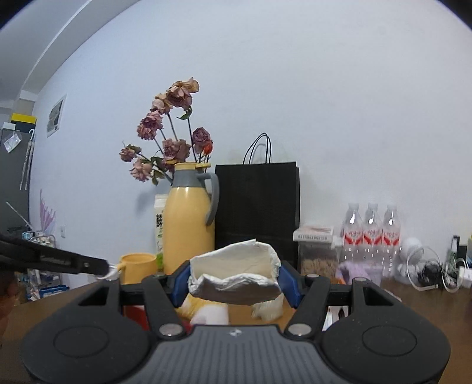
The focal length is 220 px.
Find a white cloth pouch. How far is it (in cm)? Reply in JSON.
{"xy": [239, 273], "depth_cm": 13.0}
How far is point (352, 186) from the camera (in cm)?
59.8
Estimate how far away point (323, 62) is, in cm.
59.0
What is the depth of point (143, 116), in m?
0.898
